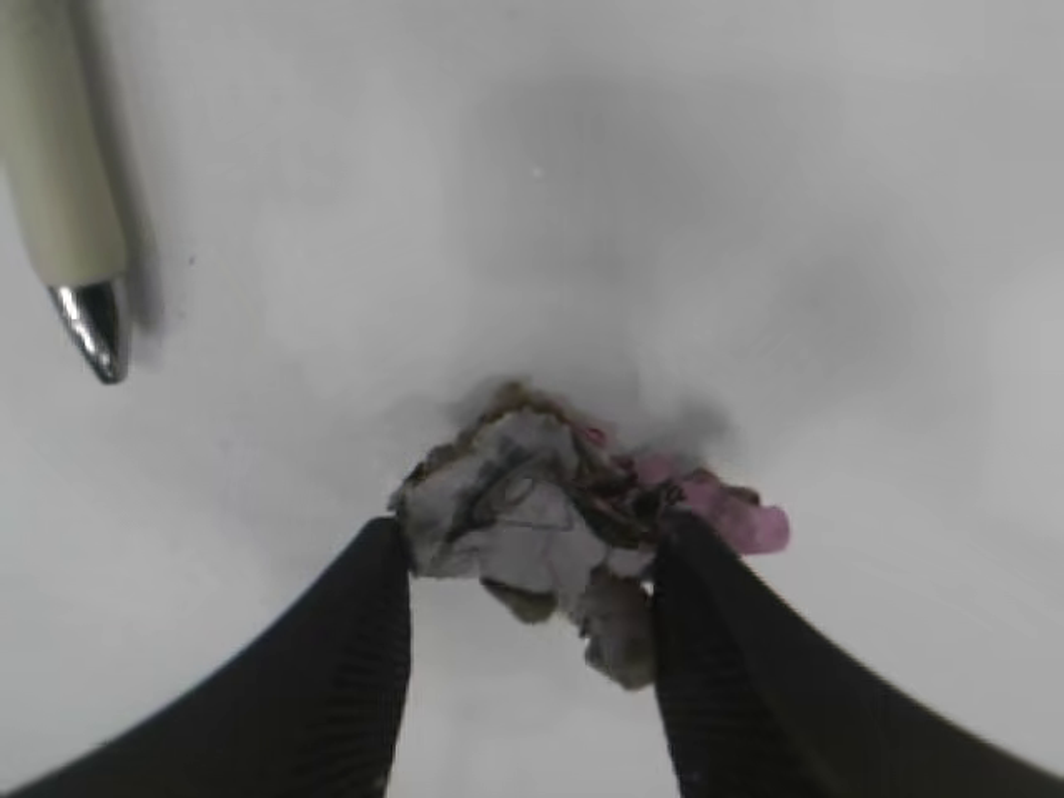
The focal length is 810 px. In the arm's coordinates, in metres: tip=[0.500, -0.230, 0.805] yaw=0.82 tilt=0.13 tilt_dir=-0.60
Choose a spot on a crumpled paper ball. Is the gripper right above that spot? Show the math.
Crumpled paper ball: pixel (532, 497)
Where the gripper would land: (527, 538)
Gap right in the image ≈ 0.000 m
Gap up in the image ≈ 0.011 m
Image right, in the arm's axes = (cos(yaw), sin(yaw)) = (cos(0.82), sin(0.82)) = (0.682, 0.731)
Image up, in the arm's axes = (-sin(yaw), cos(yaw)) = (-0.731, 0.682)
Move = gap right × image right + gap up × image up = 0.000 × (0.682, 0.731) + 0.011 × (-0.731, 0.682) = (-0.008, 0.008) m
New position = tip + move = (0.500, -0.230) + (-0.008, 0.008) = (0.492, -0.222) m
Length of the move = √((-0.008)² + 0.008²) = 0.011 m
Lined up (within 0.02 m)? 0.011 < 0.02, so yes
